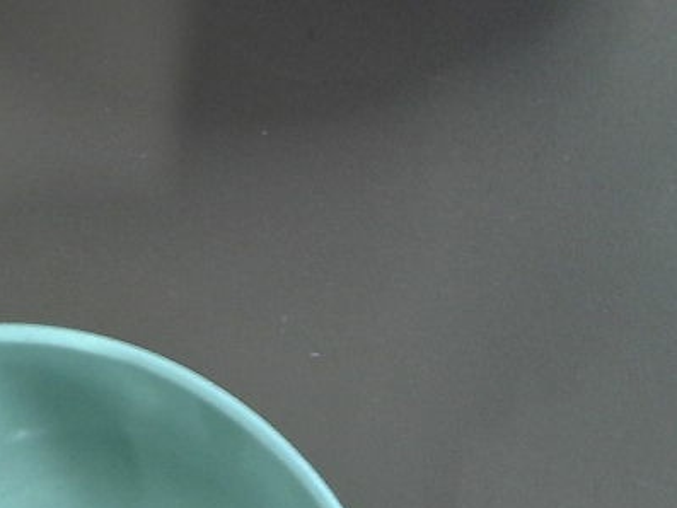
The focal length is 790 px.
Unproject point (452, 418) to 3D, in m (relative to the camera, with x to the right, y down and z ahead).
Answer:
(0.027, 0.039, 0.191)

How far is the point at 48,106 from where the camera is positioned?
18.3cm

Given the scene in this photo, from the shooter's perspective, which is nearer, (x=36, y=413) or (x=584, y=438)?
(x=36, y=413)

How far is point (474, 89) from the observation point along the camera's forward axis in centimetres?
19.2

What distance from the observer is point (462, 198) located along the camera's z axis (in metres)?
0.192

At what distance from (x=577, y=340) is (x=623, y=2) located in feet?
0.267

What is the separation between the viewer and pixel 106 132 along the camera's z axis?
0.605 ft

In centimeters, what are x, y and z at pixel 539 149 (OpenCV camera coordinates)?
(4.8, -2.5, 19.3)

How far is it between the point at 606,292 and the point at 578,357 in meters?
0.017

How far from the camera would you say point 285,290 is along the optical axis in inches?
7.41

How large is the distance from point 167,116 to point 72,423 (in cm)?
7.5

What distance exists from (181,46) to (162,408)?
8.5 cm

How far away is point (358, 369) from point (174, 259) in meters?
0.051

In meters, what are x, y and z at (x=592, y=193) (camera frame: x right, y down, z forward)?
(0.060, -0.014, 0.194)

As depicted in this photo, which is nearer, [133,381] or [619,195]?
[133,381]

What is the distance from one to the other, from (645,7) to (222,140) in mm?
106

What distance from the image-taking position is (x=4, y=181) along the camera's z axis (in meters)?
0.182

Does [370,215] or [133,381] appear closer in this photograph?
[133,381]

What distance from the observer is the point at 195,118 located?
0.186 meters

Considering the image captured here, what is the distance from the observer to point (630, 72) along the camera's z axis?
7.68 inches

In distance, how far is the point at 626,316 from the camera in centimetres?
19.5
